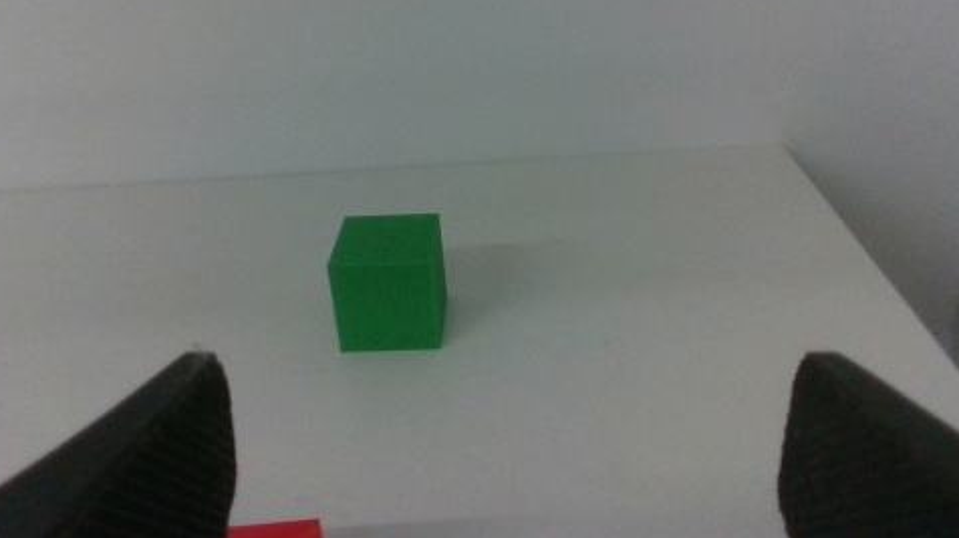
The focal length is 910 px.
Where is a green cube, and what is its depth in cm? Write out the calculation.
Pixel: (385, 285)
Edge pixels: (384, 217), (389, 350)
Size in pixels = √((389 - 384)² + (350 - 217)²) = 133 px
True size ≈ 6.7 cm
Depth = focal length · true size / size in pixels = 910 · 6.7 / 133 = 45.8 cm
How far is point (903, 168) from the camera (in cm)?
65.5
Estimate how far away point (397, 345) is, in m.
0.45
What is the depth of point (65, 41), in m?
0.61
